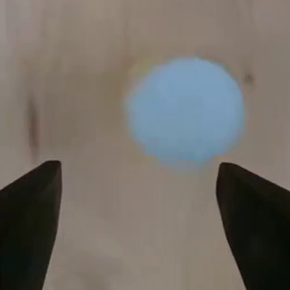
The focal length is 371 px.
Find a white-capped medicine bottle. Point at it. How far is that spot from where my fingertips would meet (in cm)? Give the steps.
Where the fingertips would meet: pixel (141, 182), depth ~ 11.0 cm
White-capped medicine bottle: pixel (183, 113), depth ~ 8.5 cm
Ahead = object depth - fingertip depth = 8.5 - 11.0 = -2.5 cm
Right of the fingertips ~ 0.7 cm
Down from the fingertips ~ -2.0 cm
Total distance = sqrt(ahead**2 + right**2 + down**2) = sqrt((-2.5)**2 + 0.7**2 + (-2.0)**2) = 3.3 cm
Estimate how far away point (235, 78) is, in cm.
14.6
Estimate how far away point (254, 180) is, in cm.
8.9
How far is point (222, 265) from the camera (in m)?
0.163
